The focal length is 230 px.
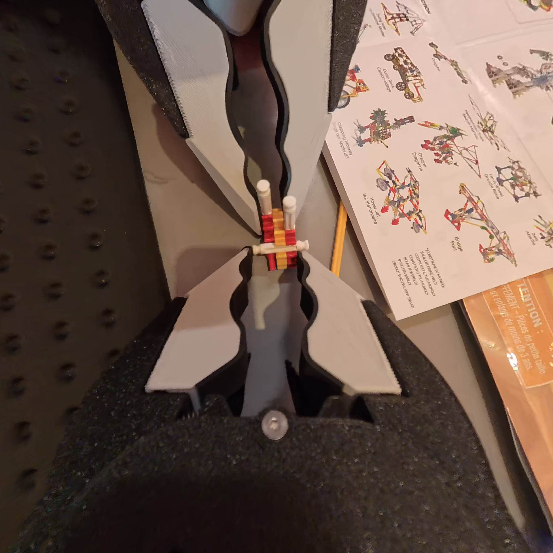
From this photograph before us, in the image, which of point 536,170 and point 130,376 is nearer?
point 130,376

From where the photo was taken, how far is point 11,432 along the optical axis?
11.1 cm

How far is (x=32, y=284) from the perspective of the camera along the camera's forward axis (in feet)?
0.402

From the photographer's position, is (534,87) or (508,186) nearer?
(508,186)

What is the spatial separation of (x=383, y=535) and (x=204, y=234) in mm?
150

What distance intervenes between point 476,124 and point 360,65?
92 mm

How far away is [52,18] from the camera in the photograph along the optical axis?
14.8 cm

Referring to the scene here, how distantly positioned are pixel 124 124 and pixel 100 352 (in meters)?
0.145

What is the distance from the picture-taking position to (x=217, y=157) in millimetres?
109

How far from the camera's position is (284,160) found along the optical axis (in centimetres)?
11.4

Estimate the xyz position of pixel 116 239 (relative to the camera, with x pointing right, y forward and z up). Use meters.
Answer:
(-0.091, 0.132, 0.021)

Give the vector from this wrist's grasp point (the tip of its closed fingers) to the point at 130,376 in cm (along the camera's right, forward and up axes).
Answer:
(-4.1, -8.8, -4.3)

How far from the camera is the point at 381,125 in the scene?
15.7 centimetres

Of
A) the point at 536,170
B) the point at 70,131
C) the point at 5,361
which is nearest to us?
the point at 5,361

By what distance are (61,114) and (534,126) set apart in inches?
12.65

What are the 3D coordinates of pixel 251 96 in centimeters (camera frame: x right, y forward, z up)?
(-1.9, 17.3, 13.4)

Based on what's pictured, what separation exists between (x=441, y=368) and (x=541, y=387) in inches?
1.94

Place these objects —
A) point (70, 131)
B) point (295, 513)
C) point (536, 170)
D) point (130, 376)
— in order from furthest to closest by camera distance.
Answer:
1. point (536, 170)
2. point (70, 131)
3. point (130, 376)
4. point (295, 513)

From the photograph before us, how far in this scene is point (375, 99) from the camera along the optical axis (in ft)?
0.527

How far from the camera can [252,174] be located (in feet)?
0.532

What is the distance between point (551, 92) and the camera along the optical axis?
17.8cm

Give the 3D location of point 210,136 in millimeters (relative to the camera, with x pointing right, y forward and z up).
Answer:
(-29, 104, 63)

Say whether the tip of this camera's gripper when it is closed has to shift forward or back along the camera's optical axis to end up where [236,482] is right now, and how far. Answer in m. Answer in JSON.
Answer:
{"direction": "back", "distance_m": 0.109}

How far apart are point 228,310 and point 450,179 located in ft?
0.545

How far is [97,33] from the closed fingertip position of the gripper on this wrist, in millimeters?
191

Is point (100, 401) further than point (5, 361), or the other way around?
point (5, 361)

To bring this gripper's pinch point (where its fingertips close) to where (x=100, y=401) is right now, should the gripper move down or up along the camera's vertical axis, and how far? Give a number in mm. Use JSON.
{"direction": "down", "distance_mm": 47}
